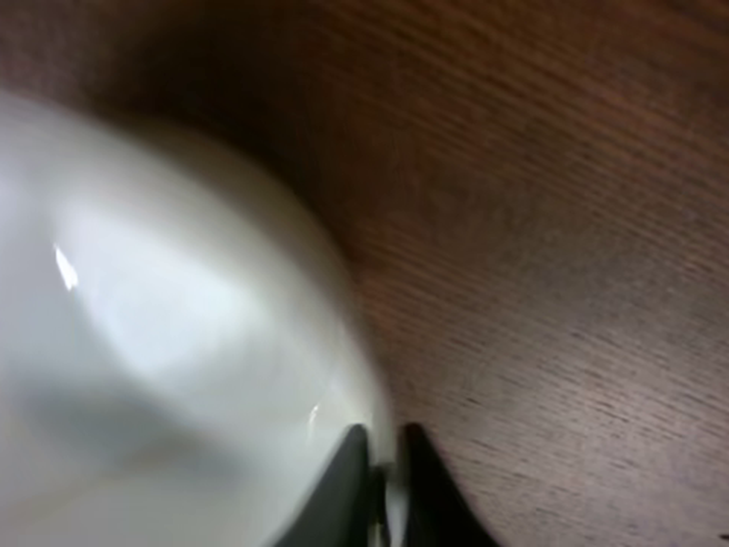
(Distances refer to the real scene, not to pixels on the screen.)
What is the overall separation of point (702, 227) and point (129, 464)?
5.93 inches

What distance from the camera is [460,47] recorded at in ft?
0.298

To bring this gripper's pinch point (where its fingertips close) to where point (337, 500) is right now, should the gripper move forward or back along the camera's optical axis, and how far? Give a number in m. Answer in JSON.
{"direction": "back", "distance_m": 0.029}

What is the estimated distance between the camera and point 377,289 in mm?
114

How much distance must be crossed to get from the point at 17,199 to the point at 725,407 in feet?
0.564

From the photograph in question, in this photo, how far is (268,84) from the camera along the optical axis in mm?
97

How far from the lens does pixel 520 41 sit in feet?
0.292

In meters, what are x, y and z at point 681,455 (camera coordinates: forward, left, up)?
(0.126, -0.085, -0.049)

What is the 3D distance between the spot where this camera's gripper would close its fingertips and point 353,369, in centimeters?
2.7

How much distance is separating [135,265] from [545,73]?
0.308ft

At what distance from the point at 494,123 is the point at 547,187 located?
0.017 metres

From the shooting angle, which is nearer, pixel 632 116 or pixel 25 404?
pixel 632 116

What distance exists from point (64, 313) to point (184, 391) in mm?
33

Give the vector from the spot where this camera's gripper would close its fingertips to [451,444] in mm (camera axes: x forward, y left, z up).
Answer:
(37, -19, -12)

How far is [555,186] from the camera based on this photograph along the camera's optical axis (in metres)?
0.100

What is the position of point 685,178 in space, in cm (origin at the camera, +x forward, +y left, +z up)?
(9.6, -6.5, 1.9)

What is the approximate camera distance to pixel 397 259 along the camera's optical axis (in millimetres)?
110

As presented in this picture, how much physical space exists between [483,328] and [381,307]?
0.025 metres

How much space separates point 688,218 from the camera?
99mm

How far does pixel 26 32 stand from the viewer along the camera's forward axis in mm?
97

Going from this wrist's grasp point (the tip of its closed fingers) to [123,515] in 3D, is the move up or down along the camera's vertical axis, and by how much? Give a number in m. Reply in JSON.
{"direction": "down", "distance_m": 0.034}

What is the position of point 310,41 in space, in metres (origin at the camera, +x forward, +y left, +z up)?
(0.093, 0.010, 0.044)

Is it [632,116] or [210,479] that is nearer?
[632,116]

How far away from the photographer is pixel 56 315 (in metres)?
0.118

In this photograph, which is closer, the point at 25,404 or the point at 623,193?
the point at 623,193
